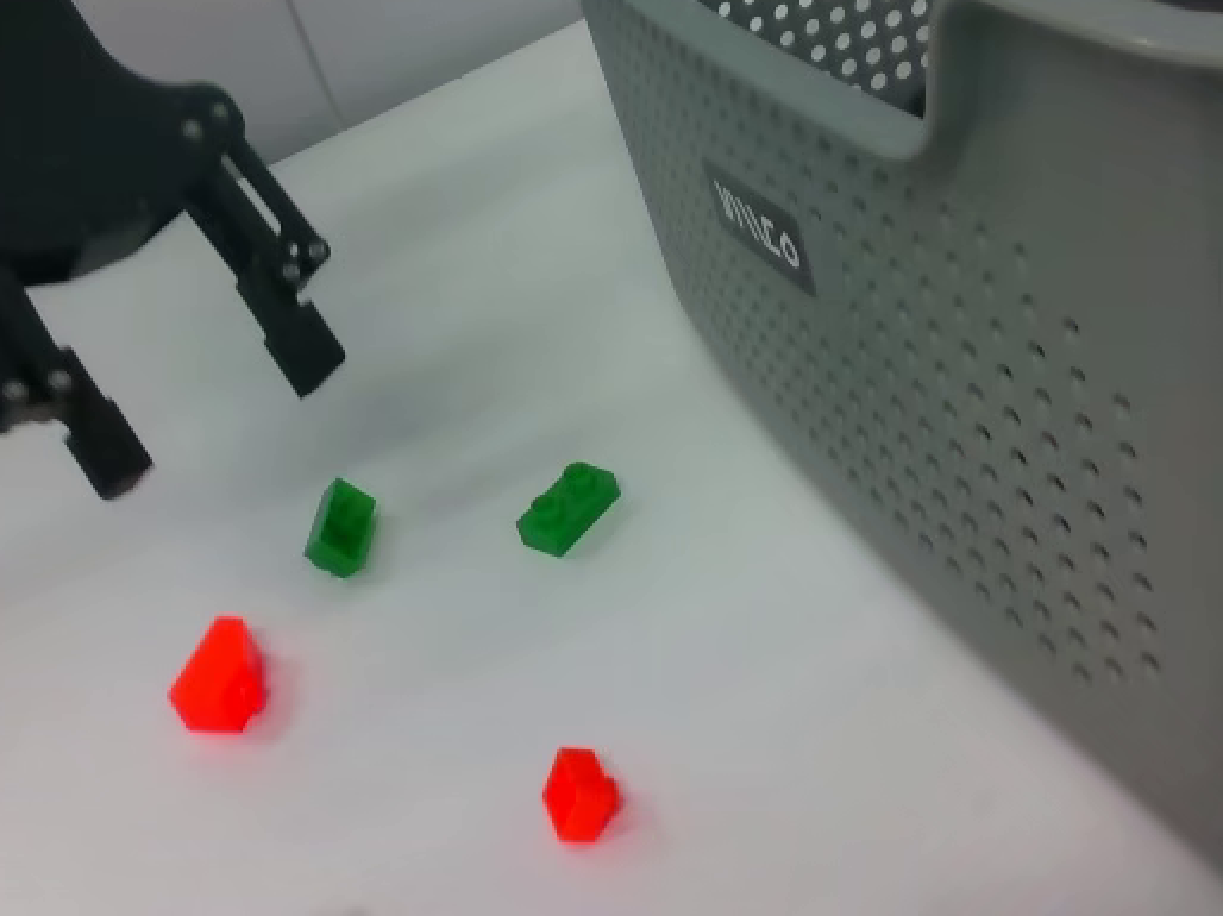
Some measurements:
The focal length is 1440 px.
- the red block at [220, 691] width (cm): 2.5
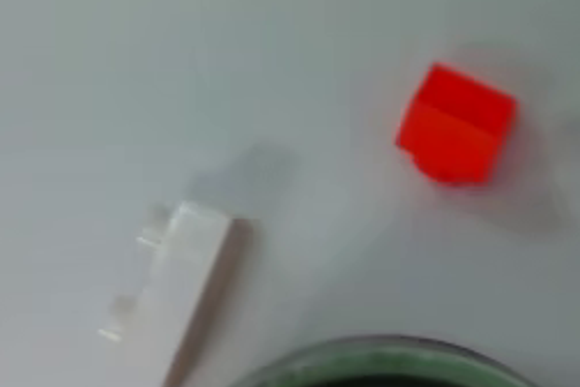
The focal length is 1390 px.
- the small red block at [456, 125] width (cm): 1.6
